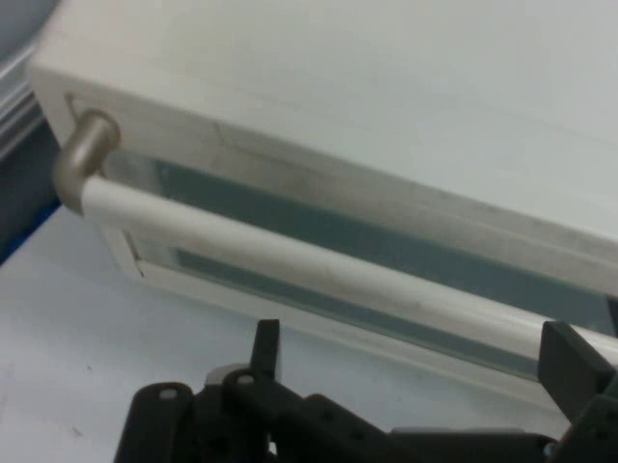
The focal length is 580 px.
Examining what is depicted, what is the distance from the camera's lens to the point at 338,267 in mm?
275

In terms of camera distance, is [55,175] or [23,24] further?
[23,24]

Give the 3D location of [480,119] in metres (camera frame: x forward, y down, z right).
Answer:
(0.293, -0.056, 0.085)

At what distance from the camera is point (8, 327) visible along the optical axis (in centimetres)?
52.8

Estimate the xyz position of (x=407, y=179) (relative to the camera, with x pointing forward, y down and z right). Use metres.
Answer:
(0.278, -0.024, 0.046)

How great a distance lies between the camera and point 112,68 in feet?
0.925

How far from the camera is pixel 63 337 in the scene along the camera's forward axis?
0.529m

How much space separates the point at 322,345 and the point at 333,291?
0.904 feet

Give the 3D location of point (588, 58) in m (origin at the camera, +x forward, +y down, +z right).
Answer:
(0.316, -0.093, 0.149)

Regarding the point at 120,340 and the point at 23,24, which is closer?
the point at 120,340

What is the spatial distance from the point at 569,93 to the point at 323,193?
13.8 cm

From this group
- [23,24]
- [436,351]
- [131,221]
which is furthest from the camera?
[23,24]

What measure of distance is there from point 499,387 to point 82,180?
385mm

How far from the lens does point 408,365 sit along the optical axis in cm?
54.3

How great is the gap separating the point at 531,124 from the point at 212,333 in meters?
0.351

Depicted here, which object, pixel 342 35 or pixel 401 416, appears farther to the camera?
pixel 401 416

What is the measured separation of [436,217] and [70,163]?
179mm

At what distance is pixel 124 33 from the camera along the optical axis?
29.0cm

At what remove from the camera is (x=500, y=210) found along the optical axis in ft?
0.918

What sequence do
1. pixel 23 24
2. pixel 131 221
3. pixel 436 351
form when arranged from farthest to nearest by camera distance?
pixel 23 24 → pixel 436 351 → pixel 131 221

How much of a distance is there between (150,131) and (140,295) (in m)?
0.289

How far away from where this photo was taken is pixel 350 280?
0.274m

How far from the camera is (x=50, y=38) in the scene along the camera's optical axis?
11.18 inches
